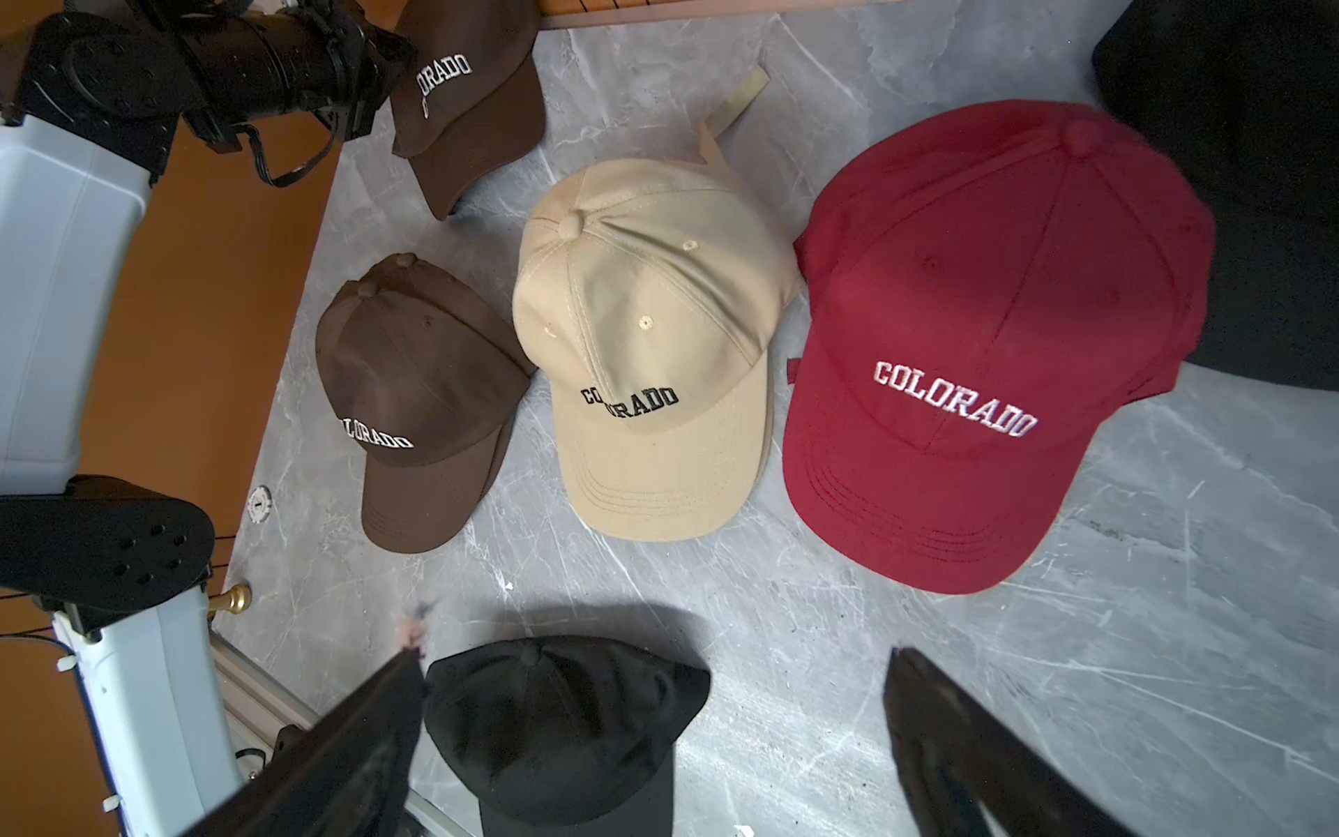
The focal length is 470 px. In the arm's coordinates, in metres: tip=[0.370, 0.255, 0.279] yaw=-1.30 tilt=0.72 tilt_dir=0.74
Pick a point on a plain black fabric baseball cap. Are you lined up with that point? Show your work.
Plain black fabric baseball cap: at (555, 719)
Going straight down, the gripper lands at: (791, 544)
Error right in the image ≈ -0.150 m
Error up in the image ≈ -0.106 m
Image right, in the arm's axes = (cos(yaw), sin(yaw)) = (cos(-1.30), sin(-1.30)) = (0.267, -0.964)
Image up, in the arm's axes = (-sin(yaw), cos(yaw)) = (0.964, 0.267)
Move = error right × image right + error up × image up = -0.150 × (0.267, -0.964) + (-0.106) × (0.964, 0.267) = (-0.142, 0.116) m
Goal = tip + move = (0.370, 0.255) + (-0.142, 0.116) = (0.228, 0.371) m
Distance to move = √((-0.142)² + 0.116²) = 0.183 m
Lined up (within 0.02 m)? 0.183 ≥ 0.02, so no
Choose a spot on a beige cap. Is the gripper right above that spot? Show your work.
Beige cap: at (657, 283)
Going straight down, the gripper lands at: (791, 544)
Error right in the image ≈ -0.060 m
Error up in the image ≈ 0.150 m
Image right, in the arm's axes = (cos(yaw), sin(yaw)) = (cos(-1.30), sin(-1.30)) = (0.267, -0.964)
Image up, in the arm's axes = (-sin(yaw), cos(yaw)) = (0.964, 0.267)
Move = error right × image right + error up × image up = -0.060 × (0.267, -0.964) + 0.150 × (0.964, 0.267) = (0.129, 0.098) m
Goal = tip + move = (0.370, 0.255) + (0.129, 0.098) = (0.499, 0.353) m
Distance to move = √(0.129² + 0.098²) = 0.162 m
Lined up (within 0.02 m)? 0.162 ≥ 0.02, so no
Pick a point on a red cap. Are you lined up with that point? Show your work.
Red cap: at (1006, 245)
Going straight down, the gripper lands at: (791, 544)
Error right in the image ≈ 0.110 m
Error up in the image ≈ 0.135 m
Image right, in the arm's axes = (cos(yaw), sin(yaw)) = (cos(-1.30), sin(-1.30)) = (0.267, -0.964)
Image up, in the arm's axes = (-sin(yaw), cos(yaw)) = (0.964, 0.267)
Move = error right × image right + error up × image up = 0.110 × (0.267, -0.964) + 0.135 × (0.964, 0.267) = (0.160, -0.070) m
Goal = tip + move = (0.370, 0.255) + (0.160, -0.070) = (0.530, 0.185) m
Distance to move = √(0.160² + (-0.070)²) = 0.175 m
Lined up (within 0.02 m)? 0.175 ≥ 0.02, so no
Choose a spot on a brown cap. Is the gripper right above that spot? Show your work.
Brown cap: at (425, 367)
Going straight down, the gripper lands at: (791, 544)
Error right in the image ≈ -0.255 m
Error up in the image ≈ 0.121 m
Image right, in the arm's axes = (cos(yaw), sin(yaw)) = (cos(-1.30), sin(-1.30)) = (0.267, -0.964)
Image up, in the arm's axes = (-sin(yaw), cos(yaw)) = (0.964, 0.267)
Move = error right × image right + error up × image up = -0.255 × (0.267, -0.964) + 0.121 × (0.964, 0.267) = (0.049, 0.278) m
Goal = tip + move = (0.370, 0.255) + (0.049, 0.278) = (0.419, 0.533) m
Distance to move = √(0.049² + 0.278²) = 0.282 m
Lined up (within 0.02 m)? 0.282 ≥ 0.02, so no
